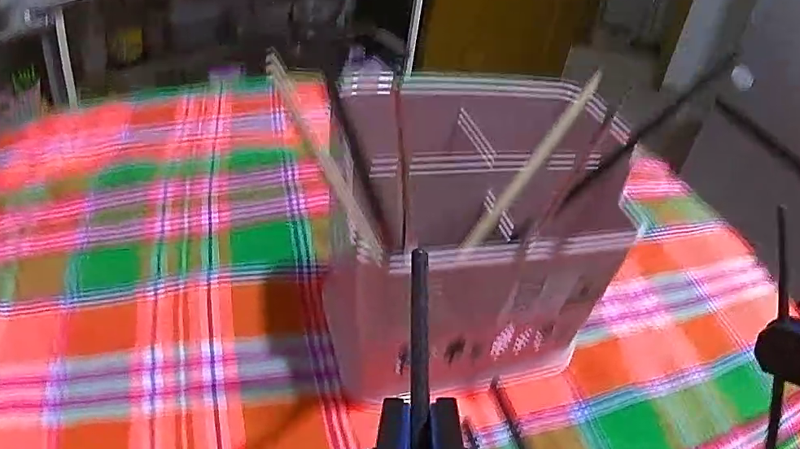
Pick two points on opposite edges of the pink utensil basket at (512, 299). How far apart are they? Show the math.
Actual size ≈ 17.6 cm
Opposite edges: (474, 387), (486, 76)
Apparent size = √((486 − 474)² + (387 − 76)²) = 311 px
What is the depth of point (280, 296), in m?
0.31
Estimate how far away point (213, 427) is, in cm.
24.0
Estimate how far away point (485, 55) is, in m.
1.75
